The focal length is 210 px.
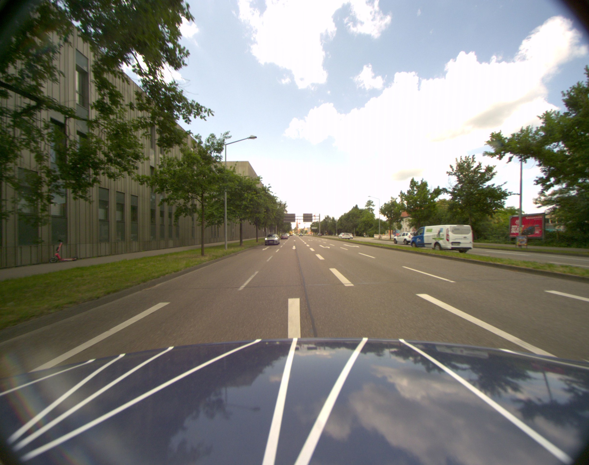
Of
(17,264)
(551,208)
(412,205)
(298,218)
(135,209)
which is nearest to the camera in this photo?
(17,264)

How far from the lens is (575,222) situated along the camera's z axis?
21.2 metres

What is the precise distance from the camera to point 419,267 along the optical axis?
887 cm

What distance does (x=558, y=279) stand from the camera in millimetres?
5879

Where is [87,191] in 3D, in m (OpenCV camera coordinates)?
(-6.72, -1.40, 6.69)

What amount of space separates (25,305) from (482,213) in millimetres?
35193

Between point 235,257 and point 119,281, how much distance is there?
828 centimetres

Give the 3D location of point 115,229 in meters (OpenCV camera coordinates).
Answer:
(-12.79, -0.38, 14.67)

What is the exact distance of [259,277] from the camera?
793cm

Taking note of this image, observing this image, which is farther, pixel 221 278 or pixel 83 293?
pixel 221 278

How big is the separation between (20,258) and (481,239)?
963 inches

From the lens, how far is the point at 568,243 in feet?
68.6

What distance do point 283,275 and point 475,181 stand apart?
2509cm

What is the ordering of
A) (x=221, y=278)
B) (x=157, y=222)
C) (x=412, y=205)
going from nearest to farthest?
(x=221, y=278) < (x=157, y=222) < (x=412, y=205)

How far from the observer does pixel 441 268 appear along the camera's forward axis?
837 cm

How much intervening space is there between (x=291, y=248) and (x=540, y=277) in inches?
706

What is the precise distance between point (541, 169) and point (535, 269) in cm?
1354

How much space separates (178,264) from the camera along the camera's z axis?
10.9m

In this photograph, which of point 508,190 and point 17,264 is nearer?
point 17,264

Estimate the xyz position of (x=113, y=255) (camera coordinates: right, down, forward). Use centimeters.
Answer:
(-1277, 149, 1453)

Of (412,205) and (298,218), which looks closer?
(412,205)

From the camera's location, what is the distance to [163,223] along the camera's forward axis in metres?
20.3

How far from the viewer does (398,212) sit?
134 ft
